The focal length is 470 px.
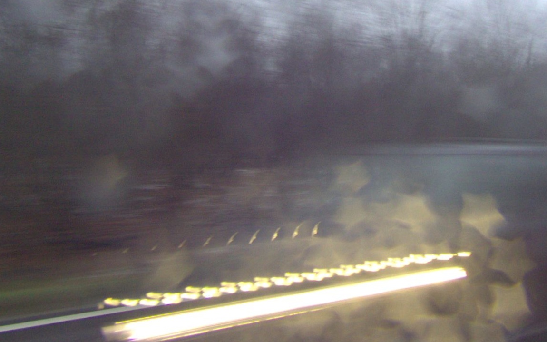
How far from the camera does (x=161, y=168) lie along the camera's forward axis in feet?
46.9

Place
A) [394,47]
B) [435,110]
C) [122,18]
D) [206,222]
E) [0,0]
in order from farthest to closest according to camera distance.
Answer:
[435,110], [394,47], [206,222], [122,18], [0,0]

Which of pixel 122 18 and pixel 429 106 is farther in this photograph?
pixel 429 106

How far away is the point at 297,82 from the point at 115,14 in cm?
664

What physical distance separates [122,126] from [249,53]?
18.5 ft

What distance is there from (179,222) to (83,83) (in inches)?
329

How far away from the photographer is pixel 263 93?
14.4 metres

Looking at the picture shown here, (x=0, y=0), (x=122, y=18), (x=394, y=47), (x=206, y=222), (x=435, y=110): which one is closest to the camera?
(x=0, y=0)

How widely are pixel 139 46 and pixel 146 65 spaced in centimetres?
87

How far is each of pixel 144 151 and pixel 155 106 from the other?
1932mm

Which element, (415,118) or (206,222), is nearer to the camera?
(206,222)

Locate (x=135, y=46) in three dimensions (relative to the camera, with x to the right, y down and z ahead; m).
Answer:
(-3.09, -2.69, 10.48)

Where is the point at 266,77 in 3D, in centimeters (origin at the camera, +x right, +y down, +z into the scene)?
(-21, -266, 1370)

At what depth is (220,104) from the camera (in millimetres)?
12711

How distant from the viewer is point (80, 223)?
39.6 ft

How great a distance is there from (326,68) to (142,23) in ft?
30.9

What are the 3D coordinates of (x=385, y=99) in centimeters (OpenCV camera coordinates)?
(488, -300, 2020)

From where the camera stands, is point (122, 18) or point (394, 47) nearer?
point (122, 18)

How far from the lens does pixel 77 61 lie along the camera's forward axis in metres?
8.08

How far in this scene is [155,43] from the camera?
12442mm

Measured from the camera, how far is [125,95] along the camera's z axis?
33.2 feet

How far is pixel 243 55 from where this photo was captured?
14320 millimetres

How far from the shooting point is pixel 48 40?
8.00 meters
